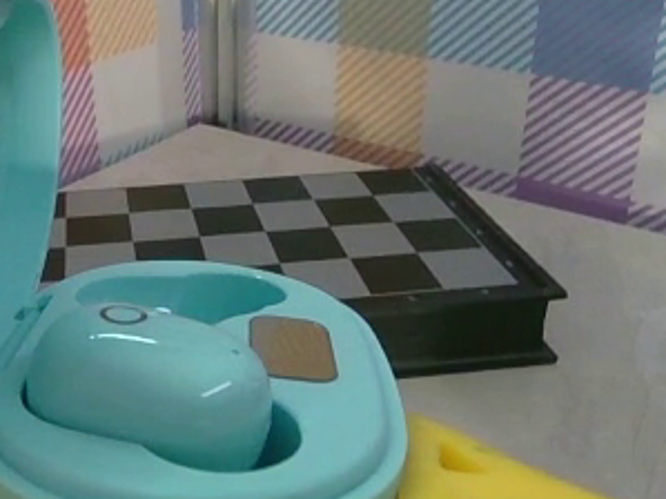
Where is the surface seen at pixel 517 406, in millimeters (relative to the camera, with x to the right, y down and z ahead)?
(89, 76, 467)

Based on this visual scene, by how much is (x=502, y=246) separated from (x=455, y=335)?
0.076m

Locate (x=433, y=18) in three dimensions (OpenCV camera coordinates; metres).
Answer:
(0.084, -0.196, 0.752)

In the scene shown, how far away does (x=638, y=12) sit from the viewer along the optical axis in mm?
675

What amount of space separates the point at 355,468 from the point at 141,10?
0.738 m

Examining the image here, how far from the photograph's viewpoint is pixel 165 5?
2.562 ft

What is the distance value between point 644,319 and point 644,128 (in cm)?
21.5

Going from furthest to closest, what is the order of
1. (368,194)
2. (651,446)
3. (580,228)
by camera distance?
(580,228), (368,194), (651,446)

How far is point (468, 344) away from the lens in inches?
19.19

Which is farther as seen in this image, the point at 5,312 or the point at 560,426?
the point at 560,426

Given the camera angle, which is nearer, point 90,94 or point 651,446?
point 651,446

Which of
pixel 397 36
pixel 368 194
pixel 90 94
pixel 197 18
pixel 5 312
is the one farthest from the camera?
pixel 197 18

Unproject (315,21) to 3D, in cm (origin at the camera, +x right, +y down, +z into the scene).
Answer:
(-1.6, -21.2, 80.8)

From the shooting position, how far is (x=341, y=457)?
0.230ft

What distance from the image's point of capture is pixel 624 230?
65.4cm

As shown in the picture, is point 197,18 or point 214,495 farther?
point 197,18

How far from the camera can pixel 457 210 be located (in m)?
0.573

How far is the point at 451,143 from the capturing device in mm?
790

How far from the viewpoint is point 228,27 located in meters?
0.830

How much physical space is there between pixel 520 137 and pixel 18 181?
2.273ft

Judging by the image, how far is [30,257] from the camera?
0.324 ft

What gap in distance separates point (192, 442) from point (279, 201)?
19.84 inches
